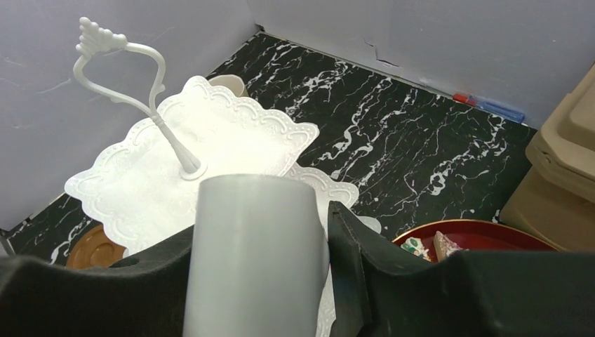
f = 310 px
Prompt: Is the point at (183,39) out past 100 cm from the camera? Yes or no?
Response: No.

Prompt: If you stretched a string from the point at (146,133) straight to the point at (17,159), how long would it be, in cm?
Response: 49.1

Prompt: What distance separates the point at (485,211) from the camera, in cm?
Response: 43.5

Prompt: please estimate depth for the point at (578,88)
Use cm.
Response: 29.6

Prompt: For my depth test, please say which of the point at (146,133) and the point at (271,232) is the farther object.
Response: point at (146,133)

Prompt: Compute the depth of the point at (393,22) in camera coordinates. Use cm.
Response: 57.2

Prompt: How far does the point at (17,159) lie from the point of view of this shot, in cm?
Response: 55.8

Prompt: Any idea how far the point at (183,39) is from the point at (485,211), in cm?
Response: 69.9

